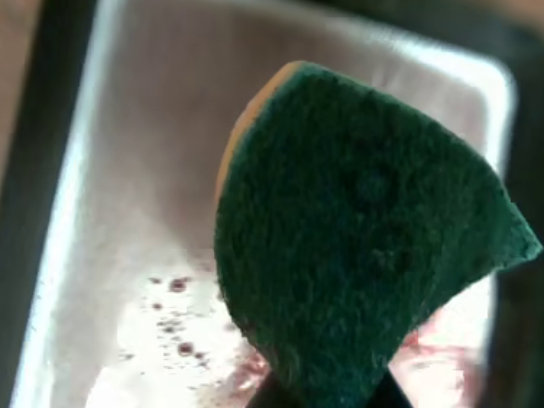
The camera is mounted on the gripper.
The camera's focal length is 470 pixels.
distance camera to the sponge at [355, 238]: 7.5 centimetres
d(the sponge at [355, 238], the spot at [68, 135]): 13.1 centimetres
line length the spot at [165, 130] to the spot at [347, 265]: 12.0 centimetres
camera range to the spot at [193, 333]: 18.0 centimetres
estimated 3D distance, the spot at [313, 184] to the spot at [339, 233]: 0.9 centimetres
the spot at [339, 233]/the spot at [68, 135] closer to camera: The spot at [339, 233]
